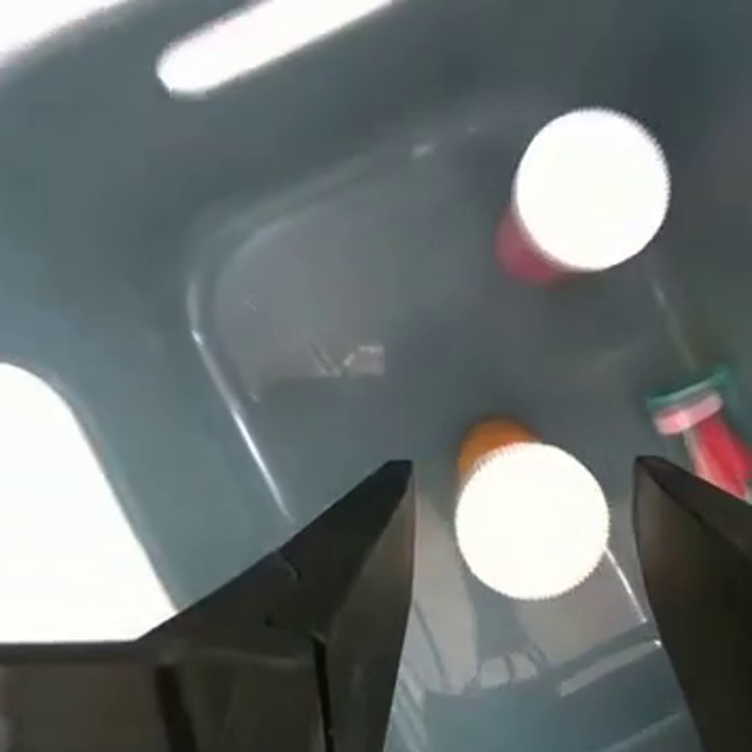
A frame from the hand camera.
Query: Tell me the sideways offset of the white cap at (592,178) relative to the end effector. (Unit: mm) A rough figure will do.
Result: 10 mm to the right
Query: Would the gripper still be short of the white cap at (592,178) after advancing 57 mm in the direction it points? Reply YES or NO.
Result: NO
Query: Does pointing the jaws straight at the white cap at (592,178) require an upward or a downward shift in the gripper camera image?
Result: Up
